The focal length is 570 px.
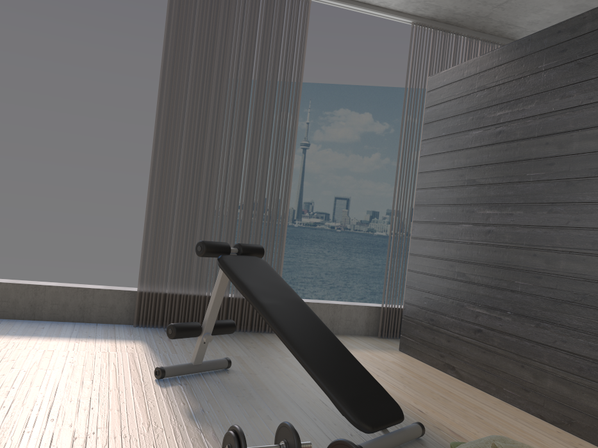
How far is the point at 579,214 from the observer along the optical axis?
9.46 ft

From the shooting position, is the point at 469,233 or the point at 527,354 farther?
the point at 469,233

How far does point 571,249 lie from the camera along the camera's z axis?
9.53ft

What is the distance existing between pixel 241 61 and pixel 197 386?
2598 mm

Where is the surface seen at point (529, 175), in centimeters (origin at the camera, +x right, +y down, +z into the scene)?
(131, -28, 326)

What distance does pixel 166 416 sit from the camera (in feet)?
7.91

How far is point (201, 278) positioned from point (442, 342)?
1842mm

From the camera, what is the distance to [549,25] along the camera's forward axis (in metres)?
4.77

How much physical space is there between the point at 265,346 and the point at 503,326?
1.63m

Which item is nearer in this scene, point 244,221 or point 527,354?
point 527,354

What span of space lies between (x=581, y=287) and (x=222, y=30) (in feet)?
10.2

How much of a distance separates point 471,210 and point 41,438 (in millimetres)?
2805

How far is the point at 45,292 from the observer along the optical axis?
13.4 ft

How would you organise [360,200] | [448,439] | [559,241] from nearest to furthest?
[448,439], [559,241], [360,200]

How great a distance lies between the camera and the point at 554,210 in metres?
3.04

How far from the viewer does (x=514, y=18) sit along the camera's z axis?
4.71 meters

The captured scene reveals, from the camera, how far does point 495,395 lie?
10.9 feet

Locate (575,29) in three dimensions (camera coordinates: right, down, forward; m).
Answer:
(1.47, -1.03, 3.05)

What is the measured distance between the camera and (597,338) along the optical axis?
269cm

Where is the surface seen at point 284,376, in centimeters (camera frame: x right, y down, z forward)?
(-9, 88, 327)

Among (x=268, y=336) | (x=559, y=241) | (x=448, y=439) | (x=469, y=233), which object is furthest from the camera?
(x=268, y=336)

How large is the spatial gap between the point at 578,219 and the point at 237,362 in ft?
6.83

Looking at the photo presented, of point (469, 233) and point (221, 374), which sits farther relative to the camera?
point (469, 233)
